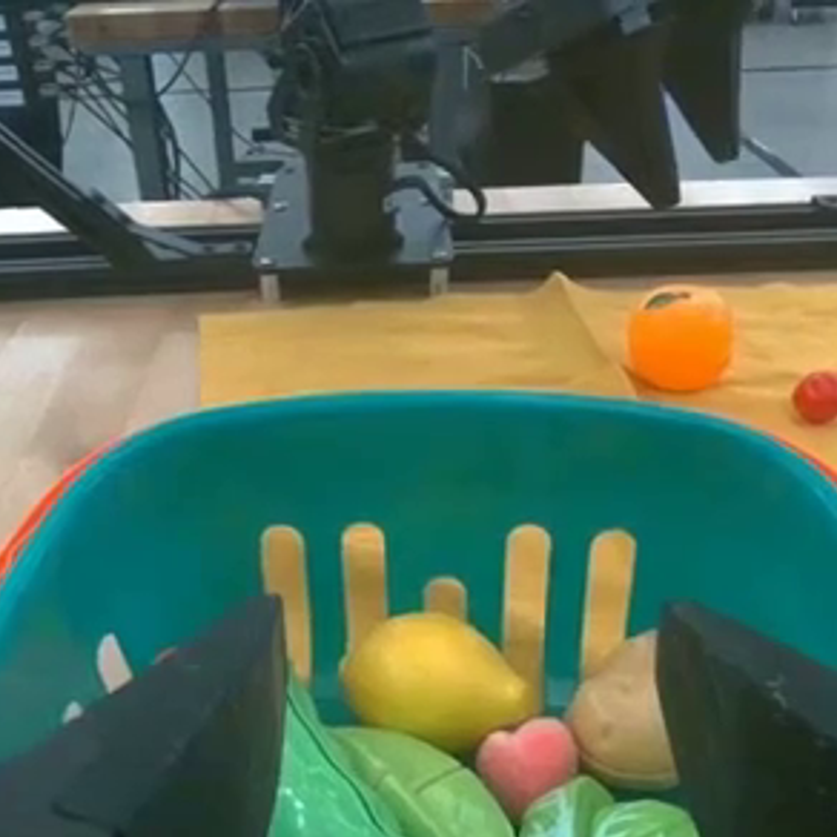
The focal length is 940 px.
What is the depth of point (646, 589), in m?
0.29
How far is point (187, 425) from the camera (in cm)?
27.6
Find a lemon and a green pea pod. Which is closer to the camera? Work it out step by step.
Lemon: at (437, 689), depth ≈ 27.4 cm
Green pea pod: at (331, 818), depth ≈ 20.5 cm
Compare the depths: 20.5 < 27.4
Closer to the camera: green pea pod
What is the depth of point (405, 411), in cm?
27.5
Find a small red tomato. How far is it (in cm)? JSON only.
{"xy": [821, 397], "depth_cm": 44.1}
